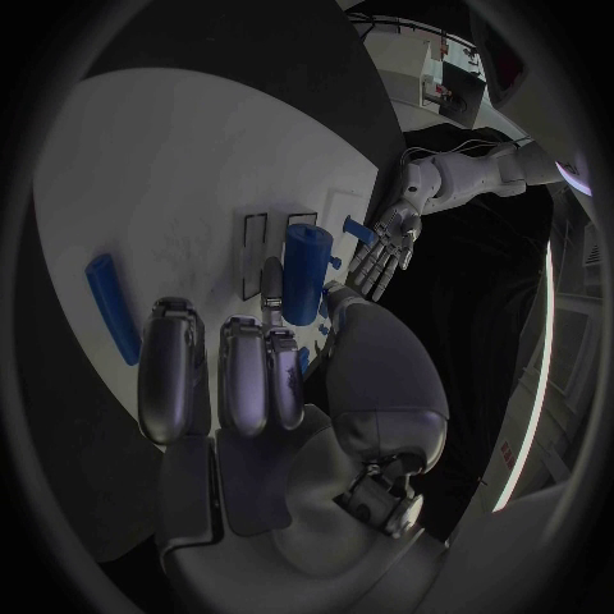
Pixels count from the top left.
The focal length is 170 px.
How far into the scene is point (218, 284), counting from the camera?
Somewhere near 12 centimetres.
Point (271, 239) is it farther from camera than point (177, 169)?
yes
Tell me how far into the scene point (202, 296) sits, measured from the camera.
Maybe 11 centimetres.
